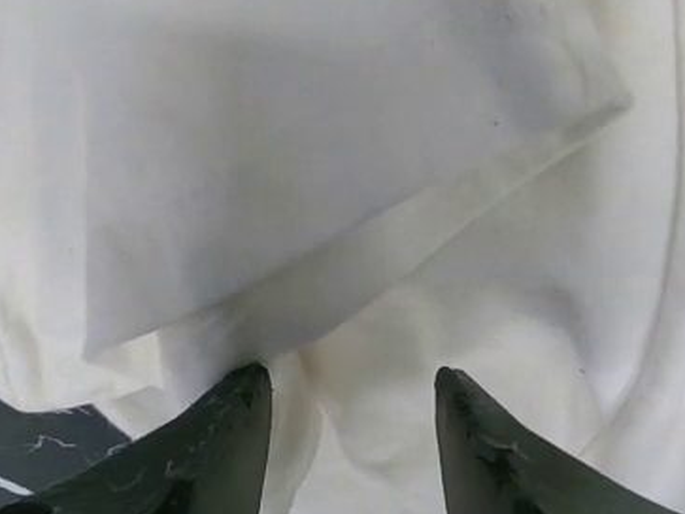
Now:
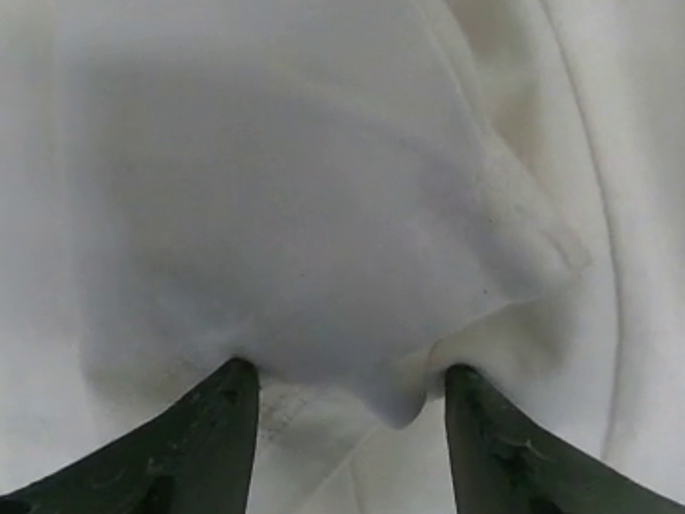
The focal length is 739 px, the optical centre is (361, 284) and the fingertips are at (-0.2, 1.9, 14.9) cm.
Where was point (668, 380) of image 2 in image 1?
out of view
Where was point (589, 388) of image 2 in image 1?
[636, 247]
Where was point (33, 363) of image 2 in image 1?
[62, 188]
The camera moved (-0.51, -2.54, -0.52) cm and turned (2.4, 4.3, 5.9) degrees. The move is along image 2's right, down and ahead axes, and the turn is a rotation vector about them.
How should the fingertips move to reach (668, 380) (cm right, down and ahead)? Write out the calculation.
Match in image 1: out of view, so can't triangulate
Depth ≈ 13.6 cm
Right of the camera = (x - centre x) * depth / focal length = (668 - 361) * 13.6 / 739 = 5.6 cm
Down from the camera = (y - centre y) * depth / focal length = (380 - 284) * 13.6 / 739 = 1.8 cm
Offset = (right, down, depth) - fingertips = (5.6, 1.8, 13.6) - (-0.2, 1.9, 14.9) = (5.8, -0.1, -1.3) cm
Between the fingers? no
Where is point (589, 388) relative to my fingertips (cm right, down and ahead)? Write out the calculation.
Match in image 1: (636, 247)
Lens distortion: small
Corrected for the turn = (636, 247) rotated by (-2.4, -4.3, -5.9) degrees = (571, 254)
Parallax in y = 254 - 388 = -134 px
Pixels from centre = 254 - 284 = -30 px
Depth = (focal length * move down - pixels from centre * move ahead) / parallax = (739 * (-2.54) - (-30) * (-0.52)) / (-134) = (-1877.06 - 15.6) / (-134) = -1892.66 / (-134) = 14.1 cm
Right of the camera = (x - centre x) * depth / focal length = (589 - 361) * 14.1 / 739 = 4.4 cm
Down from the camera = (y - centre y) * depth / focal length = (388 - 284) * 14.1 / 739 = 2.0 cm
Offset = (right, down, depth) - fingertips = (4.4, 2.0, 14.1) - (-0.2, 1.9, 14.9) = (4.6, 0.1, -0.8) cm
Between the fingers? maybe
